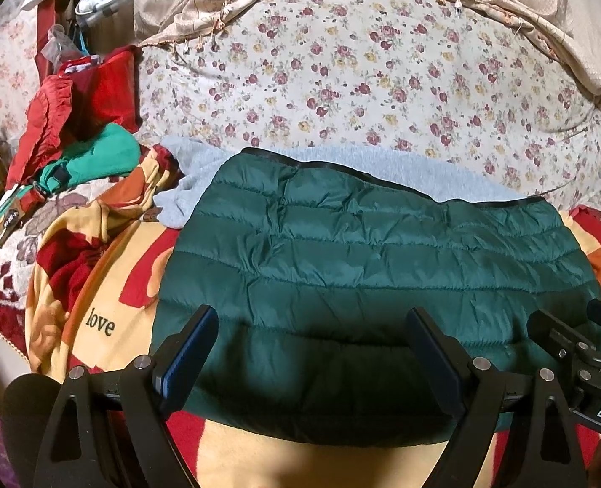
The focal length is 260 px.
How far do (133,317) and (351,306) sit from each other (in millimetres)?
239

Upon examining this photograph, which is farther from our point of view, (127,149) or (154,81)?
(154,81)

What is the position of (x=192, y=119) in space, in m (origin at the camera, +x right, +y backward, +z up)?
(-0.256, -0.524, 0.291)

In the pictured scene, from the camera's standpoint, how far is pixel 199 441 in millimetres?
144

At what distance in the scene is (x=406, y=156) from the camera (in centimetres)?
42.1

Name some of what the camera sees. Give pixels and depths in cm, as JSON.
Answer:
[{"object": "floral quilt", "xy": [357, 73], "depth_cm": 43.6}, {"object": "pale blue fleecy garment", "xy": [382, 161], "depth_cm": 43.0}, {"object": "dark green quilted puffer jacket", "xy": [357, 271], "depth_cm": 16.9}]

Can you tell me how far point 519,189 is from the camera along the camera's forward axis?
1.332ft

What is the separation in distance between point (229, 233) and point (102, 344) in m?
0.20

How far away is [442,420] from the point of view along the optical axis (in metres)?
0.11

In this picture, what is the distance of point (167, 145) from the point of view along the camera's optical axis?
1.541 feet

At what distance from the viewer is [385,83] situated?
434mm

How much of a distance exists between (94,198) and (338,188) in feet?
1.43

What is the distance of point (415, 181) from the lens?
417mm

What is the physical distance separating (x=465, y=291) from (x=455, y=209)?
124 millimetres

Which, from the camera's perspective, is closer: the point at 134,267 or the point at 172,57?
the point at 134,267

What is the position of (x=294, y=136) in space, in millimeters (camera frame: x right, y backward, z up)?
(-14, -488, 213)

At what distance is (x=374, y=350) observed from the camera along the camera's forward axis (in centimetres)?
13.2

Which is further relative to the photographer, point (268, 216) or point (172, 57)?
point (172, 57)
